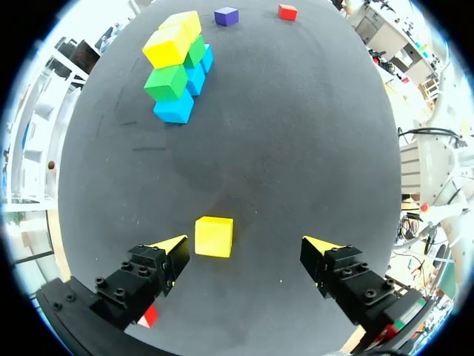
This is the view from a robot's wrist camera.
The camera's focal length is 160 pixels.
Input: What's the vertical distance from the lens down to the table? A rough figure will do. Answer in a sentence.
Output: The lens's height over the table is 15 centimetres.
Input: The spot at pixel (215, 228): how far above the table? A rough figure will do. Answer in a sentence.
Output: The spot at pixel (215, 228) is 3 centimetres above the table.
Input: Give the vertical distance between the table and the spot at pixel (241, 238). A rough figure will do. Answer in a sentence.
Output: The spot at pixel (241, 238) is 0 centimetres above the table.
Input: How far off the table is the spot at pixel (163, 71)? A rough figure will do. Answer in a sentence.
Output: Measured up from the table, the spot at pixel (163, 71) is at 6 centimetres.
